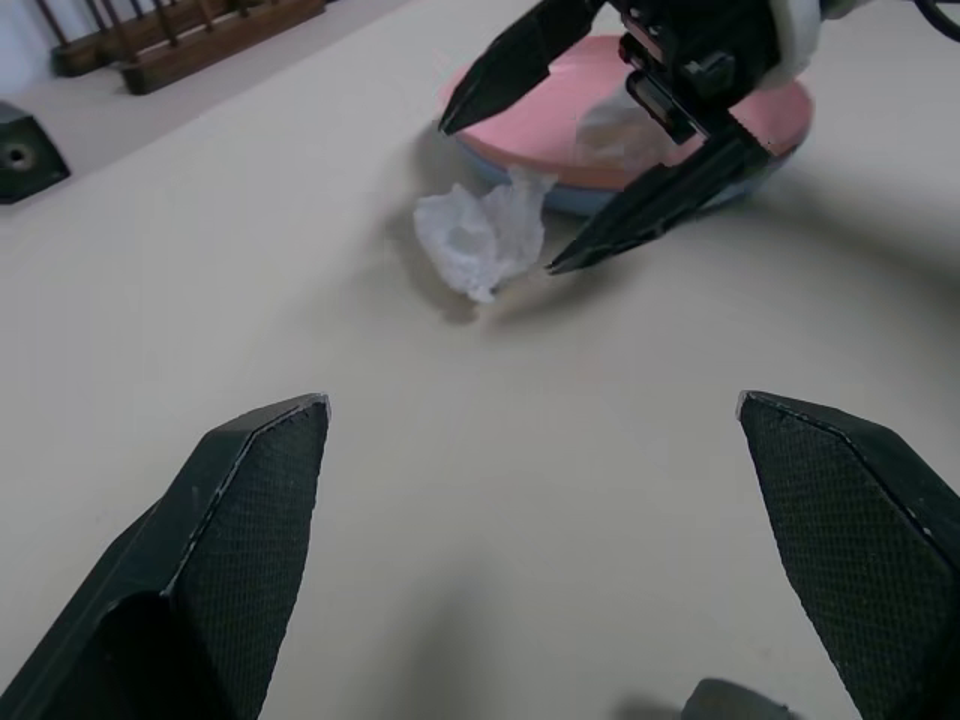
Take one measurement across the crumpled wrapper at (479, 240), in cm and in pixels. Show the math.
Real span ≈ 5.3 cm
Edge pixels: (427, 255), (543, 223)
Span in the image = √((543 - 427)² + (255 - 223)²) = 120 px
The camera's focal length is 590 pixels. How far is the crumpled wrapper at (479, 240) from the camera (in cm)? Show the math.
Distance from the camera = focal length × real span / span in the image = 590 × 5.3 / 120 = 26.1 cm
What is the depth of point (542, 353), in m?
0.226
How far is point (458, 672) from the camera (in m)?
0.145
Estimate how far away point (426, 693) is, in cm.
14.1
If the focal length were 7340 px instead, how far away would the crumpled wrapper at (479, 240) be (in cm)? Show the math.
Distance from the camera = focal length × real span / span in the image = 7340 × 5.3 / 120 = 324.2 cm
